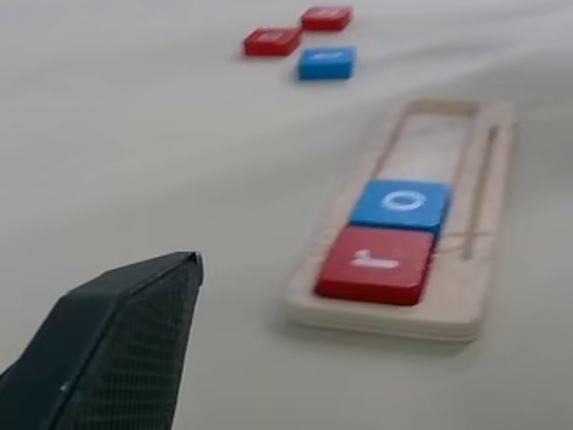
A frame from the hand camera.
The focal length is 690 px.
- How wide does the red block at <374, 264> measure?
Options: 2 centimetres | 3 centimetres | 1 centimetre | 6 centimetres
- 3 centimetres
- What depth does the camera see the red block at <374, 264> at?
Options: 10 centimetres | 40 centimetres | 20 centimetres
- 20 centimetres
